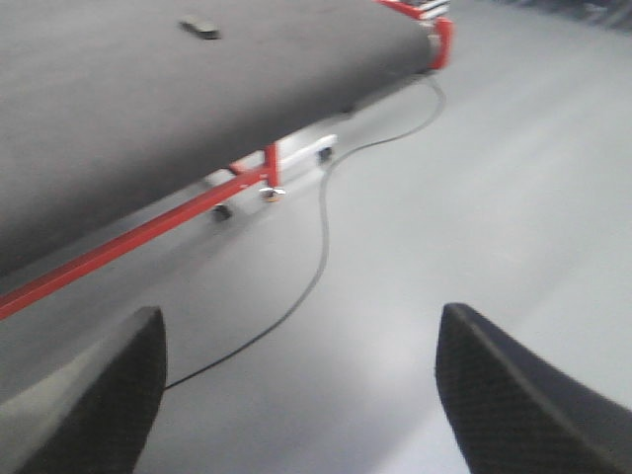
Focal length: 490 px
Which is further into the scene, the surface at (400,143) or the surface at (472,294)? -> The surface at (400,143).
